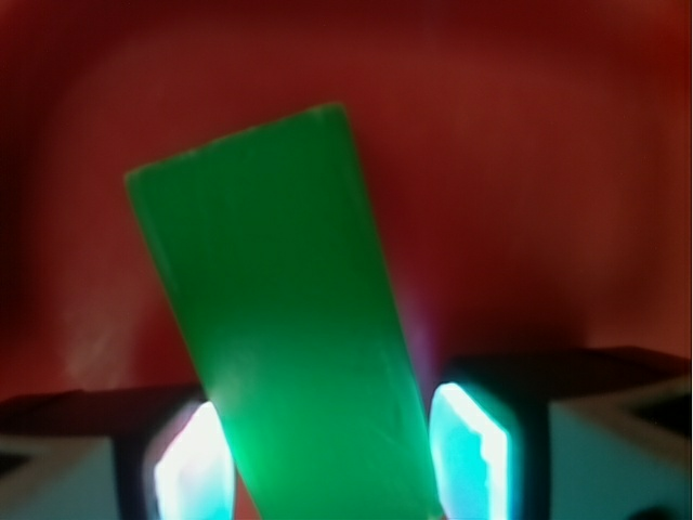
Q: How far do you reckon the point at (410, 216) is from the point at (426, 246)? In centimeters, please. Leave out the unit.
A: 0.7
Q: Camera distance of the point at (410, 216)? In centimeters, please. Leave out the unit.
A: 7.5
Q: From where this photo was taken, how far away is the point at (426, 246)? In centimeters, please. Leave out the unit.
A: 7.6
